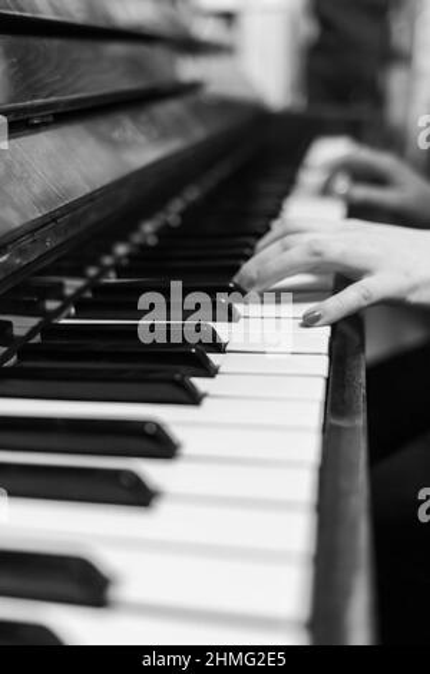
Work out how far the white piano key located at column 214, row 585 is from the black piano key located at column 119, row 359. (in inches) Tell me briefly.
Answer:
About 6 inches, straight-line.
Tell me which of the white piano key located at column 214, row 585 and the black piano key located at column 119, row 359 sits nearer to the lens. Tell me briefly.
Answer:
It's the white piano key.
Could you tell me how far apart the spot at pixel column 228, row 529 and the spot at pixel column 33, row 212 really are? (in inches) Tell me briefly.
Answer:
Close to 7 inches.
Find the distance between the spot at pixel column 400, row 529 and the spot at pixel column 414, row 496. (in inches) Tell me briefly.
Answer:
The distance is about 1 inch.
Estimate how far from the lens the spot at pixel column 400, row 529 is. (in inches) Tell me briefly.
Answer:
Around 23 inches.
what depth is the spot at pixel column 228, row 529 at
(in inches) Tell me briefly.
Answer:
Somewhere near 14 inches.
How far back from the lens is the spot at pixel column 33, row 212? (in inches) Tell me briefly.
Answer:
It's 19 inches away.
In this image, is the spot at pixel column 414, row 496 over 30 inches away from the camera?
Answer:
Nope.
